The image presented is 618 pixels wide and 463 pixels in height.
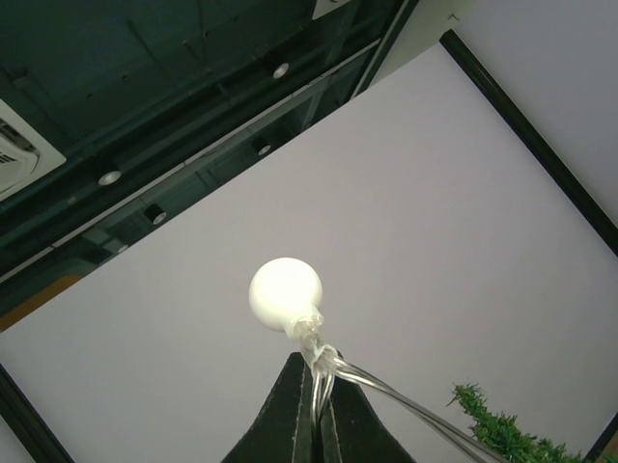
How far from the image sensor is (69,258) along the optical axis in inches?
129.74

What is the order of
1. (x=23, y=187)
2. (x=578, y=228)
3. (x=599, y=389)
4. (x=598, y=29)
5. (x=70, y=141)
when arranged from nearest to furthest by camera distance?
(x=598, y=29), (x=599, y=389), (x=578, y=228), (x=23, y=187), (x=70, y=141)

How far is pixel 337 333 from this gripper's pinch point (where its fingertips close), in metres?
0.69

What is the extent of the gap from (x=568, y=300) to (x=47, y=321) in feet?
3.62

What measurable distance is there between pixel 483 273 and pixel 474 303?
7.3 centimetres

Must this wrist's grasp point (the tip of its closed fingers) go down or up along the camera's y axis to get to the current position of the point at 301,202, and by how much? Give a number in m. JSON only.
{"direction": "up", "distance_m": 0.103}

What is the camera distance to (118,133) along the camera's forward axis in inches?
103.94

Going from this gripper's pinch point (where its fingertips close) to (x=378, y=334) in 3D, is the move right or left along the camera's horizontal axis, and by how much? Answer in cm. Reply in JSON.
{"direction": "right", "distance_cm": 13.3}

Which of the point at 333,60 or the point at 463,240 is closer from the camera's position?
the point at 463,240

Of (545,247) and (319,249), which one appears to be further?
(545,247)

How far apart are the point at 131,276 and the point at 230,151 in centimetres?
311.3

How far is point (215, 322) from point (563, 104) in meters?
0.91

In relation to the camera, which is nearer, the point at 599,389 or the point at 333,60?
the point at 599,389

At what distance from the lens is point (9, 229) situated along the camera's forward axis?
8.189ft

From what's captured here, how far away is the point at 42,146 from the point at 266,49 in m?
1.84

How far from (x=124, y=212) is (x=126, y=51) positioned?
134.9cm

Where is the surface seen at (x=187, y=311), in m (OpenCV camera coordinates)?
(-0.235, 0.143, 0.710)

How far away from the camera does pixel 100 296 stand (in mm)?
682

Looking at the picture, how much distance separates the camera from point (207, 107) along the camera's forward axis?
300.0cm

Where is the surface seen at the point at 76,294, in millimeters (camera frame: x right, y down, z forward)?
(-425, 108, 675)

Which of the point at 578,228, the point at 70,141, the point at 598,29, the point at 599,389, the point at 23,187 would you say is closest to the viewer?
the point at 598,29

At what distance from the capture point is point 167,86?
2779 millimetres

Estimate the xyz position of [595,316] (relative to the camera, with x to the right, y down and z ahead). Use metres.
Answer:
(0.681, 0.198, 0.902)

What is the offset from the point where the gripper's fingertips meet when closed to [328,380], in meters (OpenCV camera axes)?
(0.002, -0.006, -0.022)

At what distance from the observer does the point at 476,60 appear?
969 mm

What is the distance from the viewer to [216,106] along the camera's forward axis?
3027 mm

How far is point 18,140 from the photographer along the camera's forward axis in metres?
1.84
